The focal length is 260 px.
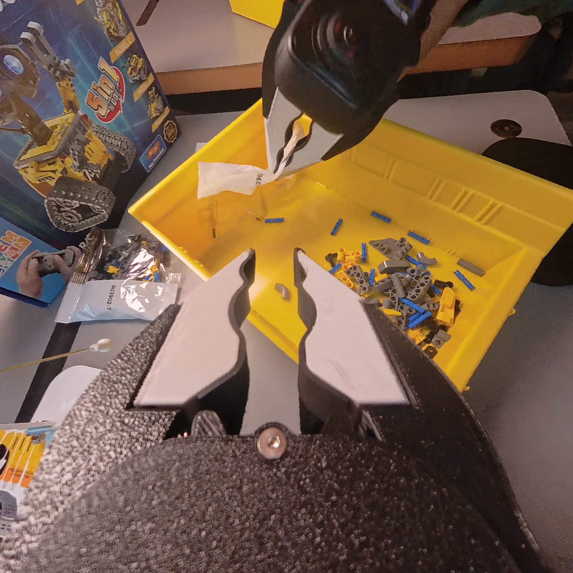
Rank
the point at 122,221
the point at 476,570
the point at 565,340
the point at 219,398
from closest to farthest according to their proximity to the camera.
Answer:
the point at 476,570
the point at 219,398
the point at 565,340
the point at 122,221

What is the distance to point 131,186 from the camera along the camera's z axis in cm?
35.3

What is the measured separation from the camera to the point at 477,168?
208 millimetres

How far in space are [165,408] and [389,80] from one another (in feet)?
0.427

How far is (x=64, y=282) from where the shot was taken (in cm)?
31.3

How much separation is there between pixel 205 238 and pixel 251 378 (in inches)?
6.57

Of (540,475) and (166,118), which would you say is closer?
(540,475)

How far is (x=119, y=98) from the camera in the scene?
0.966 ft

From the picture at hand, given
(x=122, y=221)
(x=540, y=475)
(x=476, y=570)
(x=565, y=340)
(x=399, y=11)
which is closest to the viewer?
(x=476, y=570)

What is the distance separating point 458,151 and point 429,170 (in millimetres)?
27

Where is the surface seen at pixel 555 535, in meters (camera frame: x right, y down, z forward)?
(0.193, 0.178, 0.194)

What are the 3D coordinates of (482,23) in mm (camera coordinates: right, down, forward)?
(255, -345, 336)

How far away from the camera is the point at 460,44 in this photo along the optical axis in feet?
1.067

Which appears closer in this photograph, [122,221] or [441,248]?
[441,248]

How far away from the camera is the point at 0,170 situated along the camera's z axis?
0.727 ft

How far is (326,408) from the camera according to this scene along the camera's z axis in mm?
73

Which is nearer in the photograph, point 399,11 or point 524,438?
point 399,11

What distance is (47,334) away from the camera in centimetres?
29.3

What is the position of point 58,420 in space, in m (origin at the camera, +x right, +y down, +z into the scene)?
(-0.227, 0.133, 0.250)

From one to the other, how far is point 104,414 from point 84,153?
34.1cm

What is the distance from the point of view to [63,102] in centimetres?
24.6

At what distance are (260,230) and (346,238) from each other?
10.6cm

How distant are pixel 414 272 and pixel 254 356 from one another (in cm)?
18.5
